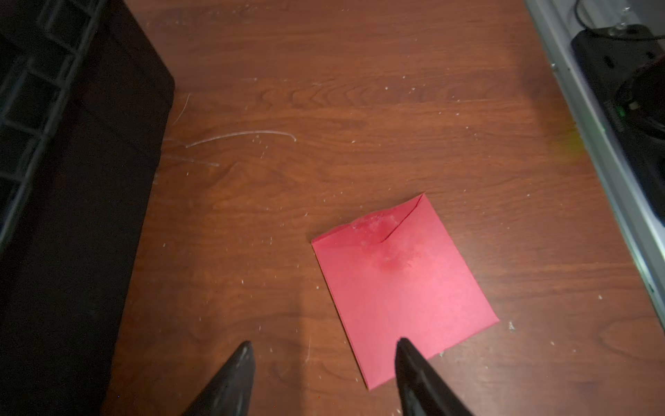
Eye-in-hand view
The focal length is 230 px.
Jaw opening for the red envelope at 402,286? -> 11.2 cm
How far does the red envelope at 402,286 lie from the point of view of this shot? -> 19.1 cm
